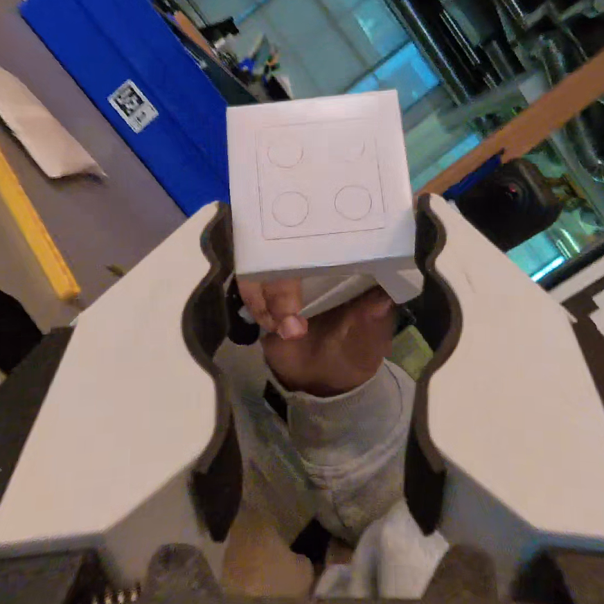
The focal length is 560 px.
As for the spot at (506, 219) and the spot at (331, 499), the farther away is the spot at (331, 499).
The spot at (397, 396) sits 37.4 centimetres from the camera.
The spot at (173, 184) sits 55.1 centimetres from the camera.
Of the spot at (437, 385) and the spot at (517, 49), the one with the larger depth is the spot at (517, 49).
From the spot at (437, 385) to the spot at (506, 219) it is 26.5 centimetres.
The spot at (206, 334) sits 10.1 centimetres from the camera.
The estimated distance from the spot at (331, 499) to the spot at (206, 334) is 29.9 centimetres.
